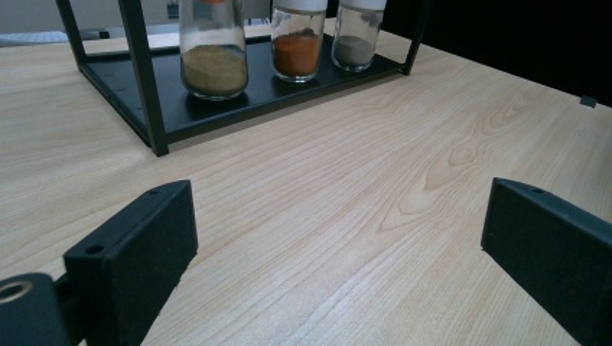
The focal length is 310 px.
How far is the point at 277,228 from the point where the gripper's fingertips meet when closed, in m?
0.137

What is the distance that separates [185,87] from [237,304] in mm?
267

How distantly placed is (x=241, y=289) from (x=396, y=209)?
0.148 meters

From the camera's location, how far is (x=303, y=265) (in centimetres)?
21.8

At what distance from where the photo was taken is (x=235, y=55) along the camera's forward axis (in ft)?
1.121

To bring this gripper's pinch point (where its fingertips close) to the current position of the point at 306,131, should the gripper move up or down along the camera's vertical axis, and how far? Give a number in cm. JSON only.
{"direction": "up", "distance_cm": 5.5}

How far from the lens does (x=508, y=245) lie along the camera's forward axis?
0.086m

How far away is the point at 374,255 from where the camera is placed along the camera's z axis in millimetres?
232

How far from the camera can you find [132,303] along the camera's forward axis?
64mm

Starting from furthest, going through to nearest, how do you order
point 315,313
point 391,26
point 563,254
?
point 391,26 → point 315,313 → point 563,254

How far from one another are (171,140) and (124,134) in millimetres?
54

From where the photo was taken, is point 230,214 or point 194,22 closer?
point 230,214

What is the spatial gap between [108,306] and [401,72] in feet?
1.874

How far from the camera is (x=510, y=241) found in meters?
0.086

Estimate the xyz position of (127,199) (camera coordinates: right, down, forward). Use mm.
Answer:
(-141, 21, 246)

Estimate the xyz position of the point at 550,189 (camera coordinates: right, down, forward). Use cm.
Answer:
(25.8, 1.7, 32.8)

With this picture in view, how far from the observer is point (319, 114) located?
39.5 centimetres

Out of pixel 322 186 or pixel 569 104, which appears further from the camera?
pixel 569 104

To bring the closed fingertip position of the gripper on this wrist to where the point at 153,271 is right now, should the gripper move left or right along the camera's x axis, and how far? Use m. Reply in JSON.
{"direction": "left", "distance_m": 0.045}

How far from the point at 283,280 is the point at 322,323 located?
37 mm

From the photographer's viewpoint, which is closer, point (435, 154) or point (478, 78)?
point (435, 154)

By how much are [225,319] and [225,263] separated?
3.9 cm

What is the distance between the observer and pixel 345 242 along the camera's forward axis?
9.38 inches

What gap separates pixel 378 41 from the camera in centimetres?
70.2

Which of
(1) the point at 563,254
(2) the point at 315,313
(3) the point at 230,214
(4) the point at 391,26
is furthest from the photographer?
(4) the point at 391,26

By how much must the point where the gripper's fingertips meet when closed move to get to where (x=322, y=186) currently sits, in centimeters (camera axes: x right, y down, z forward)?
(0.5, 0.5, 17.4)

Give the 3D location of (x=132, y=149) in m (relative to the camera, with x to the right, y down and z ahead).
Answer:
(-0.165, -0.023, 0.297)
